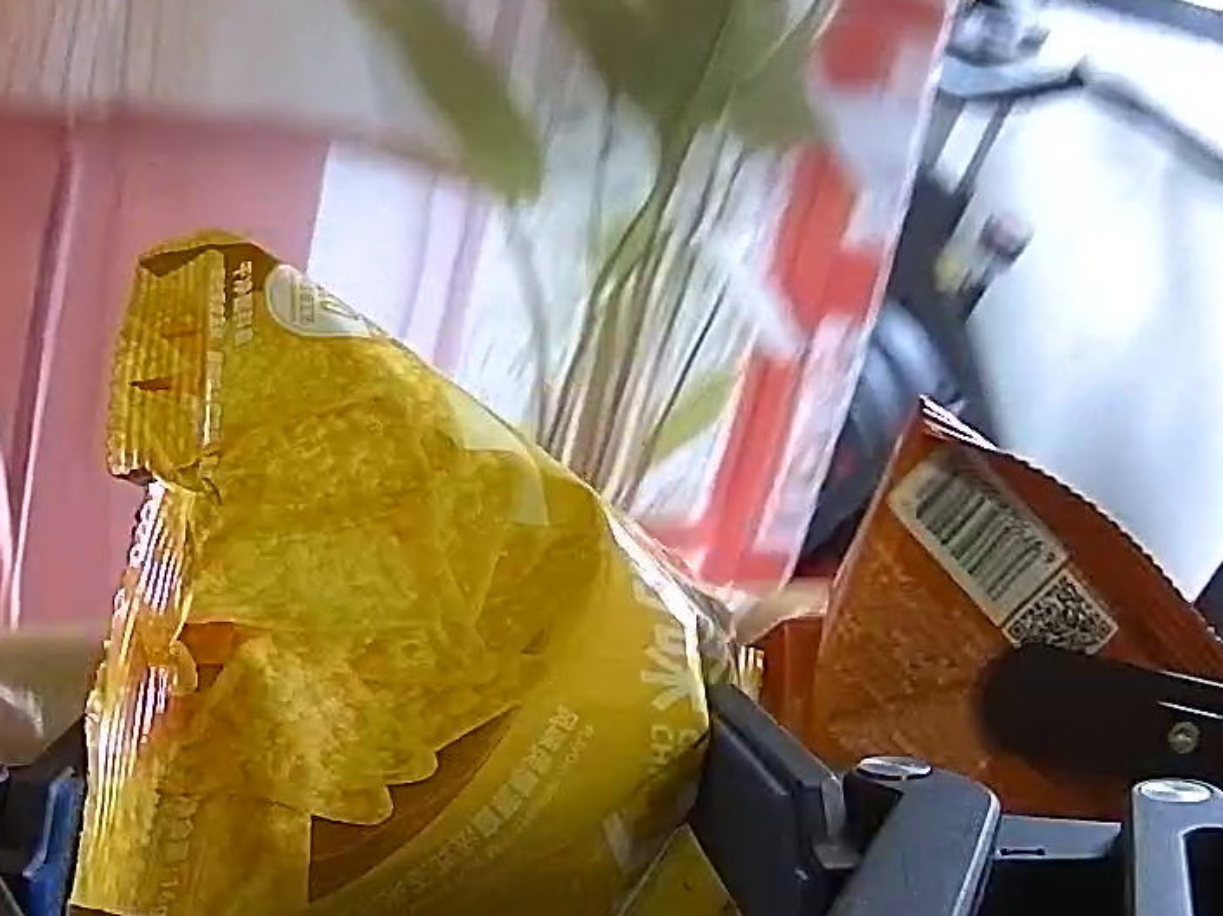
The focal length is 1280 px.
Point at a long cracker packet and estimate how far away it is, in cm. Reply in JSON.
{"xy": [402, 686], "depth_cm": 11.6}
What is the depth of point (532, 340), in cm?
60.9
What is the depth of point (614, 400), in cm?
64.5
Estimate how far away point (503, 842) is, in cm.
11.1
